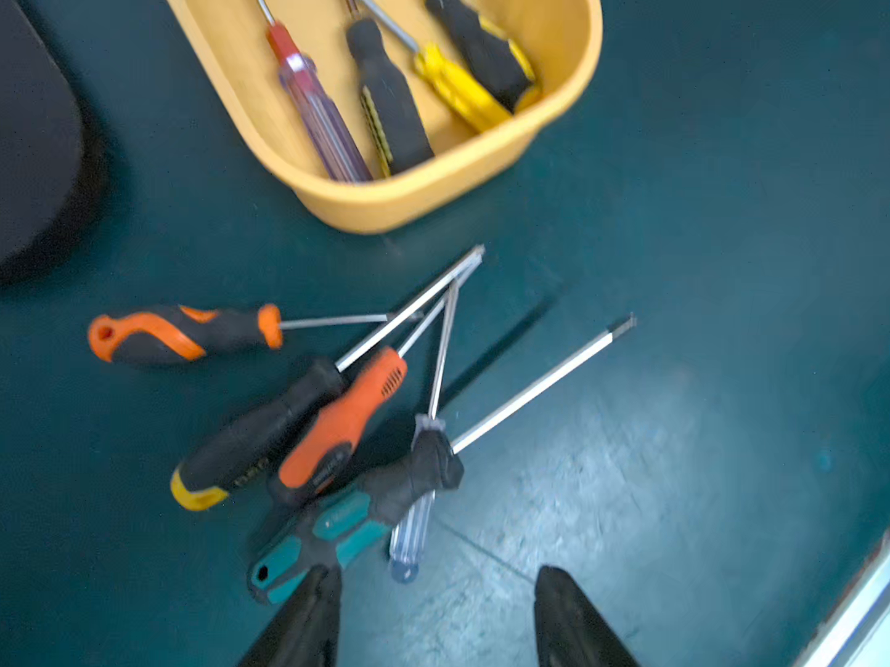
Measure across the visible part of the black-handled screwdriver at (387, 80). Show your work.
Physical span ≈ 2.3 cm
Edges: (359, 91), (403, 75)
Span in pixels = √((403 − 359)² + (91 − 75)²) = 47 px
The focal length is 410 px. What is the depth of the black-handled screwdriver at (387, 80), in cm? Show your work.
Depth = focal length × physical span ÷ span in pixels = 410 × 2.3 ÷ 47 = 20.1 cm
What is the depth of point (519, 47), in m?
0.219
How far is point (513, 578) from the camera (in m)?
0.213
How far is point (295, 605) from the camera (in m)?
0.080
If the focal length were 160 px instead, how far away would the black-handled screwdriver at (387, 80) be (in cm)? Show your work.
Depth = focal length × physical span ÷ span in pixels = 160 × 2.3 ÷ 47 = 7.8 cm
